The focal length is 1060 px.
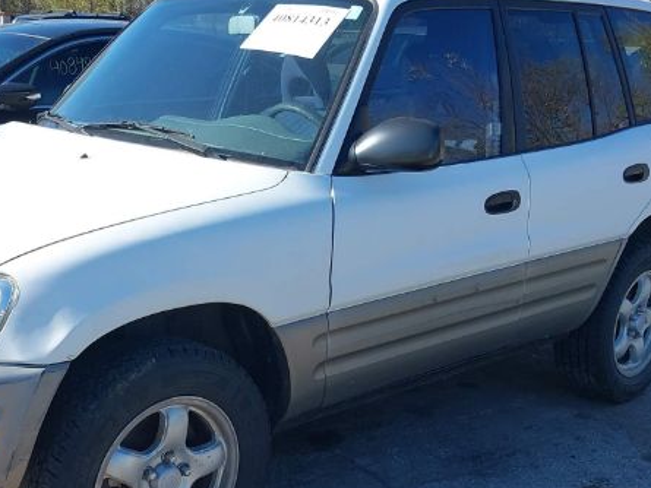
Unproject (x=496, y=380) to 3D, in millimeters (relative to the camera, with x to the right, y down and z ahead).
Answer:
(891, 719, 5637)

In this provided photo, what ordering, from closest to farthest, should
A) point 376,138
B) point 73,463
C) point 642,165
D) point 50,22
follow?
point 73,463 → point 376,138 → point 642,165 → point 50,22

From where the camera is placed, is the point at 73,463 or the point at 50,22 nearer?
the point at 73,463

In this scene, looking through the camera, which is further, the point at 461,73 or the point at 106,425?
the point at 461,73

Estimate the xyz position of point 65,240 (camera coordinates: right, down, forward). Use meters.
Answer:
(-0.73, -0.01, 2.95)

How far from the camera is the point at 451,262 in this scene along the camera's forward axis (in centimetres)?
405

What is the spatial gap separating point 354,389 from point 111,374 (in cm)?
114

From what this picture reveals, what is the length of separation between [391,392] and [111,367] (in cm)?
139

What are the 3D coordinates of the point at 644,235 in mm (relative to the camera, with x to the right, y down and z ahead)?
(1542, -33, 5352)

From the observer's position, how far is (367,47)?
153 inches

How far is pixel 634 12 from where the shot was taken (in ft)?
17.7

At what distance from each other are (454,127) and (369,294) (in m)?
0.84

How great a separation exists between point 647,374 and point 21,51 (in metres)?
4.39

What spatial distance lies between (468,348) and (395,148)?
3.72 ft

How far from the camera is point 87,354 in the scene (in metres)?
3.06

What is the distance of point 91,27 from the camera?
24.6 ft

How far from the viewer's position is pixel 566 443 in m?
4.88

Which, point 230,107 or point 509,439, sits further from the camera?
point 509,439

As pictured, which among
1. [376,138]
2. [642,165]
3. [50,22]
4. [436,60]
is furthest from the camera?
[50,22]

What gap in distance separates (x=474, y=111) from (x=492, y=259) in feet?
1.93

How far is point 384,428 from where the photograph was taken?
191 inches

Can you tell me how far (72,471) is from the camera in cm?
291

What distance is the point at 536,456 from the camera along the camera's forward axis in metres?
4.70
